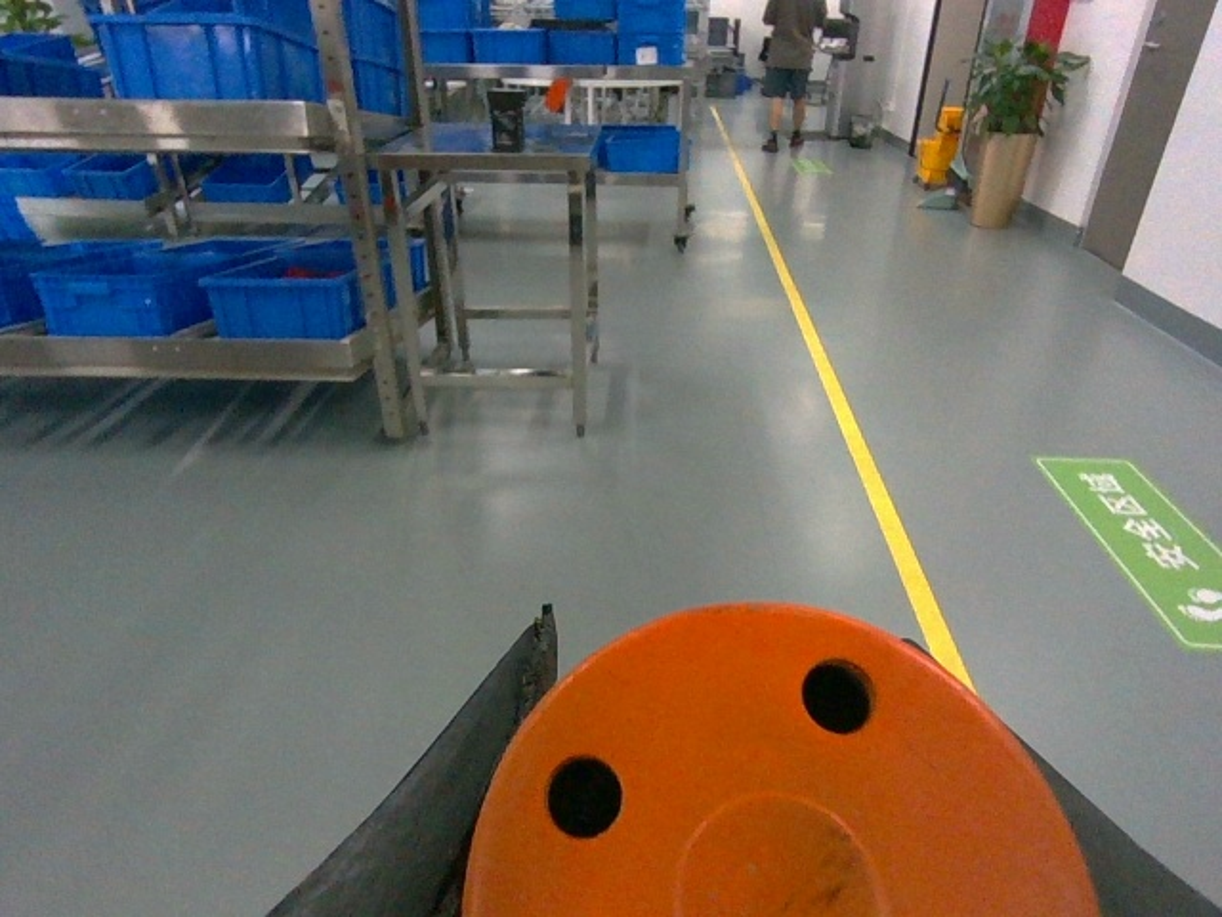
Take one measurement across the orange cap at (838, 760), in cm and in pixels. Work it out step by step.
Actual size ≈ 4.9 cm
Edges: (501, 760), (1032, 760)
Size in pixels = 1032 - 501 = 531 px
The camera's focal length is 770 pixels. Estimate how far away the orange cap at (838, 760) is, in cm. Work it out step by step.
Depth = focal length * actual size / size in pixels = 770 * 4.9 / 531 = 7.1 cm
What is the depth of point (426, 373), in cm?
221.1
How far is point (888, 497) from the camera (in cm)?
202.2
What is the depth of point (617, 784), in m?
0.068
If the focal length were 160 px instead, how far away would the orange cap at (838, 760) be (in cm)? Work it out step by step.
Depth = focal length * actual size / size in pixels = 160 * 4.9 / 531 = 1.5 cm
